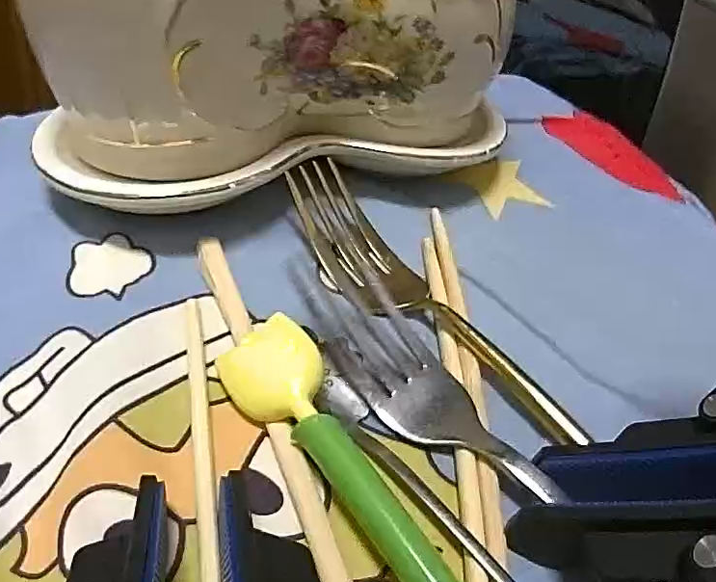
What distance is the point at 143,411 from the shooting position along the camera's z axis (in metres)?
0.136

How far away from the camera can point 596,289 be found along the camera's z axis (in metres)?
0.204

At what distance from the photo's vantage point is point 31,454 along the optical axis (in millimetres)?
120

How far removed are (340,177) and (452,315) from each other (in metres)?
0.065

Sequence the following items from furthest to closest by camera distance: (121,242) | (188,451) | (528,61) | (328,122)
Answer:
(528,61), (328,122), (121,242), (188,451)

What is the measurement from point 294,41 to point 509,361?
10.9 centimetres

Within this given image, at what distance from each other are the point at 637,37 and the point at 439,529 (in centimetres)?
44.0

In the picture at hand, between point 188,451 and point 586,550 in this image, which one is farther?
point 188,451

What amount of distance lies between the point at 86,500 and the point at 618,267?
20.0 centimetres

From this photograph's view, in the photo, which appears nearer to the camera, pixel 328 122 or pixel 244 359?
pixel 244 359

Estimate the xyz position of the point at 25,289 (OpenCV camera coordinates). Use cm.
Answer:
(-9.9, -0.2, 15.9)

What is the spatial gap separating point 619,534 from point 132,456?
0.109 metres

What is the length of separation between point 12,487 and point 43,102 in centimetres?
59.3

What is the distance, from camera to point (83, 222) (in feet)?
0.610

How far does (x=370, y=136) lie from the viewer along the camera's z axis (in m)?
0.208

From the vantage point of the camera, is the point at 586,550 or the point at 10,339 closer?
the point at 586,550

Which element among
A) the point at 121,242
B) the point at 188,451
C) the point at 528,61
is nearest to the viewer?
the point at 188,451

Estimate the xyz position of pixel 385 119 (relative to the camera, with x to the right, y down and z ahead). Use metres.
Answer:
(0.012, -0.059, 0.202)

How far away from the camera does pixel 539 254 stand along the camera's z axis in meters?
0.212

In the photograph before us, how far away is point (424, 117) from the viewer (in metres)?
0.203

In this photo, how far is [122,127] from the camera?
0.163m

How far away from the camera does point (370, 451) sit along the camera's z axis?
0.139 m

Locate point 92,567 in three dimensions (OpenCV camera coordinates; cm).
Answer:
(-4.1, 4.5, 8.1)
